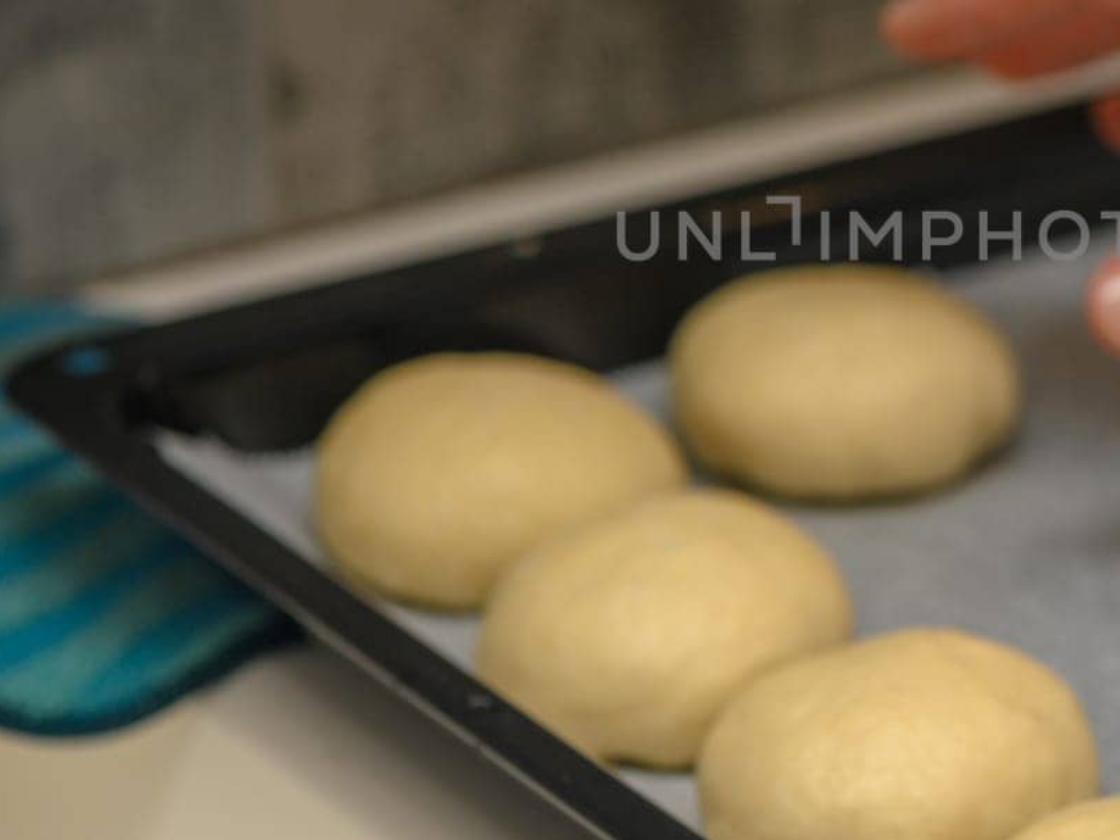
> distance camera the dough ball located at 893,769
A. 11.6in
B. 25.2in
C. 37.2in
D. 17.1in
B.
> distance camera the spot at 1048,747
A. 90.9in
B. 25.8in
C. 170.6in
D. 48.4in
B.
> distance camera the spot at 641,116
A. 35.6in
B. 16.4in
A.
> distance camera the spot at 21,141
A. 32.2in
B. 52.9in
A.
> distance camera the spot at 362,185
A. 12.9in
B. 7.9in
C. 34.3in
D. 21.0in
C.
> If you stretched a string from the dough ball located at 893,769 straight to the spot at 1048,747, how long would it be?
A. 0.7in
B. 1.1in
B.
